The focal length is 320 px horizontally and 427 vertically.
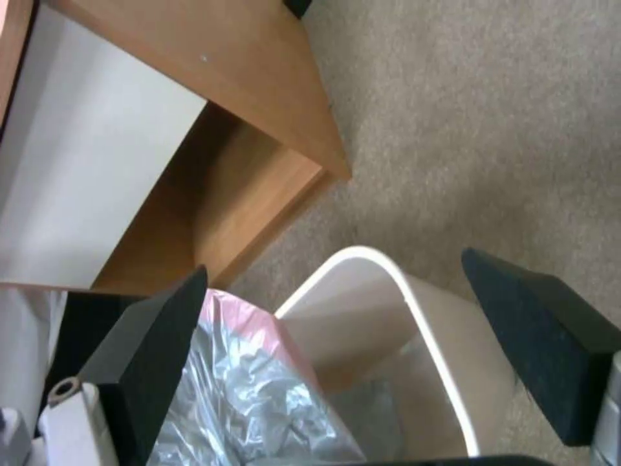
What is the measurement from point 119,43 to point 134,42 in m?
0.012

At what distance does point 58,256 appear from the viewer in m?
0.438

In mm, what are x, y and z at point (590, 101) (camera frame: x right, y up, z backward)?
(314, 110, -346)

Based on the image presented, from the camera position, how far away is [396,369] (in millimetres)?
438

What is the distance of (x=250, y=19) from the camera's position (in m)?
0.484

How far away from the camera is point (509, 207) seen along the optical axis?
38.5cm

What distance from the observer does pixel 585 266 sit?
0.331 metres

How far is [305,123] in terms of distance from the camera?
48.1 cm

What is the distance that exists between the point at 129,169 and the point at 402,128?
38.6cm

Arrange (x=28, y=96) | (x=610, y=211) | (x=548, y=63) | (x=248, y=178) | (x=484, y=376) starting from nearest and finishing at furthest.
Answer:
(x=484, y=376) → (x=28, y=96) → (x=610, y=211) → (x=548, y=63) → (x=248, y=178)

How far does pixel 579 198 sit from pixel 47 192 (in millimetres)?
597

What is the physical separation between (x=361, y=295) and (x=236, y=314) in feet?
0.362

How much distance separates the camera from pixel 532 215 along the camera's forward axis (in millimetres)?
368

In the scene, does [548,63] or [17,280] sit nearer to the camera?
[548,63]

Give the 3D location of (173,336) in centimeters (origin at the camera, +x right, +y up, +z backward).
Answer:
(-4.3, -2.4, -9.8)

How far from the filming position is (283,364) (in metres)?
0.232

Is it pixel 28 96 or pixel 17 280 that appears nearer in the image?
pixel 28 96

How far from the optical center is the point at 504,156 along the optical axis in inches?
15.55

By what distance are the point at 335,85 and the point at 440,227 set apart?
0.291 meters

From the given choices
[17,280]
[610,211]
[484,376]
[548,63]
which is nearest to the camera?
[484,376]

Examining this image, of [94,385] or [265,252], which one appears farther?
[265,252]

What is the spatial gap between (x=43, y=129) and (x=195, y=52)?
0.156 metres

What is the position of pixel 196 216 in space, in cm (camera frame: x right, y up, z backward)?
(-25.9, 2.9, -72.0)
